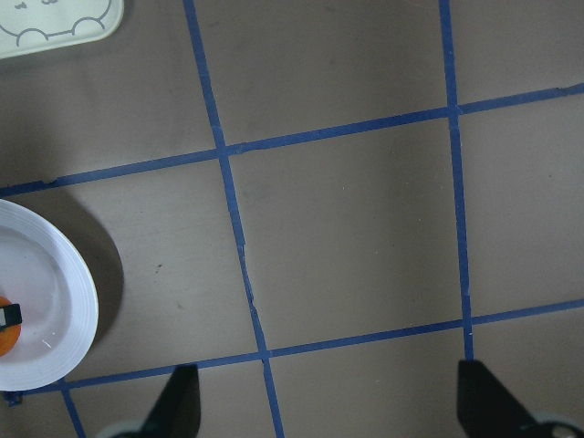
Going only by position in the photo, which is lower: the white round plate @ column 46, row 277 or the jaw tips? The jaw tips.
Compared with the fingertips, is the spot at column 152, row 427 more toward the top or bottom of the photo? Bottom.
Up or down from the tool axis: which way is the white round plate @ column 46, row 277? Down.
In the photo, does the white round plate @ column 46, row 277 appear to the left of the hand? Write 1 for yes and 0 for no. 1
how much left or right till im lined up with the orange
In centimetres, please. 30.9 centimetres to the left.
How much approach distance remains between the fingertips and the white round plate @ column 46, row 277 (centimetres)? 30.0 centimetres.
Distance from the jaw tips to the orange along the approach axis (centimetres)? 27.1 centimetres.
